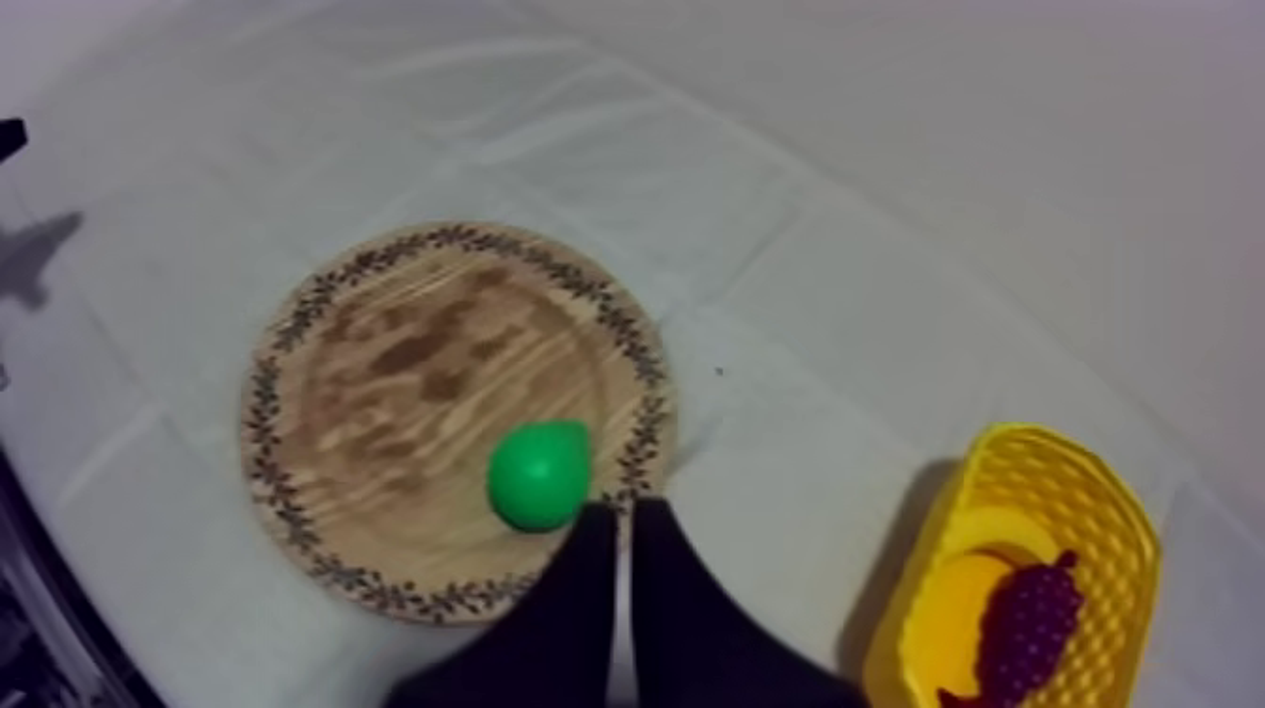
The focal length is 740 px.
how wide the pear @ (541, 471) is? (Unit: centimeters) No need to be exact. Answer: 6
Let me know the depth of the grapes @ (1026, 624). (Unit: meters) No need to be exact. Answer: 0.42
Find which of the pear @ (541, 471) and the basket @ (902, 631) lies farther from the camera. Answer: pear
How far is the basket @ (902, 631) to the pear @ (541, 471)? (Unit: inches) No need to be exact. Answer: 9
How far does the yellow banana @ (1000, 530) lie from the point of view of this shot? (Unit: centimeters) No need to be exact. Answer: 46
